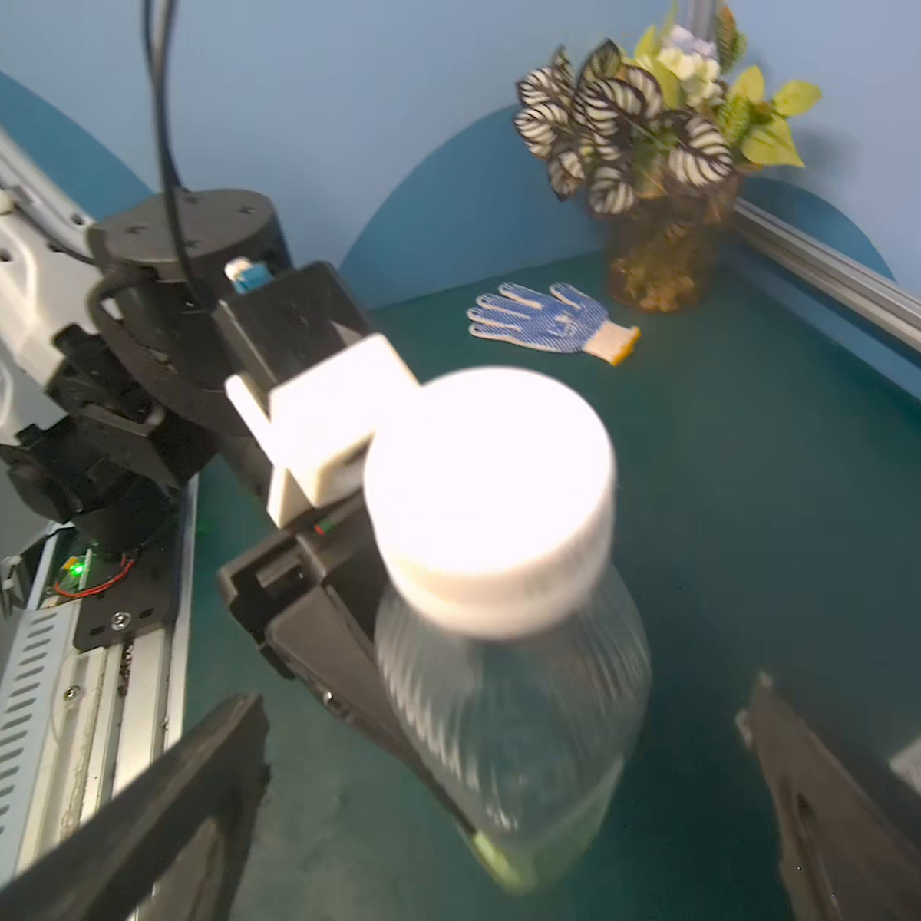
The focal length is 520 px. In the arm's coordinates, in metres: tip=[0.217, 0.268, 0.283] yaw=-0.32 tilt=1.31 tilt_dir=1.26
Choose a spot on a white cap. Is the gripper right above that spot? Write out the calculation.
White cap: pixel (492, 471)
Spot straight below the gripper: (528, 730)
Error right in the image ≈ -0.005 m
Error up in the image ≈ 0.015 m
Image right, in the arm's axes = (cos(yaw), sin(yaw)) = (cos(-0.32), sin(-0.32)) = (0.949, -0.315)
Image up, in the arm's axes = (-sin(yaw), cos(yaw)) = (0.315, 0.949)
Move = error right · image right + error up · image up = -0.005 · (0.949, -0.315) + 0.015 · (0.315, 0.949) = (0.000, 0.016) m
New position = tip + move = (0.217, 0.268) + (0.000, 0.016) = (0.217, 0.284) m
Distance to move = √(0.000² + 0.016²) = 0.016 m
Lined up (within 0.02 m)? 0.016 < 0.02, so yes
